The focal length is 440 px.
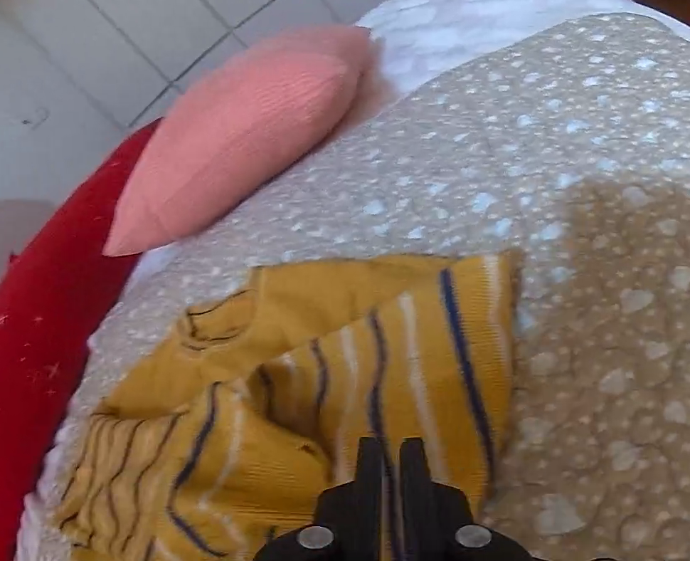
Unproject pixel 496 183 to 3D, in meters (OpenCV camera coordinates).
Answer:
(0.098, -0.066, 0.270)

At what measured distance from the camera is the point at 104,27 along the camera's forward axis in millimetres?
1704

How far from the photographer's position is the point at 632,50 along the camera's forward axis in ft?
0.906

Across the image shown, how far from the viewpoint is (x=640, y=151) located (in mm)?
209

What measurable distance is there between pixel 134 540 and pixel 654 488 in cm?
30.5

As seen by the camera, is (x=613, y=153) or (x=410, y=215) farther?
(x=410, y=215)

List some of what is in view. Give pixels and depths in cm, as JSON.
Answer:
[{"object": "yellow striped sweater", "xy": [392, 386], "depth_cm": 18.2}]

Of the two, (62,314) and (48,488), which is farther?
(62,314)

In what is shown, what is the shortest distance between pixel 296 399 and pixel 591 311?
0.497 feet

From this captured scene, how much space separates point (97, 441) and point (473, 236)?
0.361 m

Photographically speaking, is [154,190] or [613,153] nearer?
[613,153]

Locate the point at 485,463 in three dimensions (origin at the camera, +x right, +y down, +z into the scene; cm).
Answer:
(5.3, 6.9, 14.9)

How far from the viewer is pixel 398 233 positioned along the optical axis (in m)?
0.304

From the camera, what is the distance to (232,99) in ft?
1.533

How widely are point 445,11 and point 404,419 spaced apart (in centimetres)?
74.0

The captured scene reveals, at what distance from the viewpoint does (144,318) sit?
1.708 ft

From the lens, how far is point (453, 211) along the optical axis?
28.1cm

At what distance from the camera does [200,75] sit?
6.352 ft
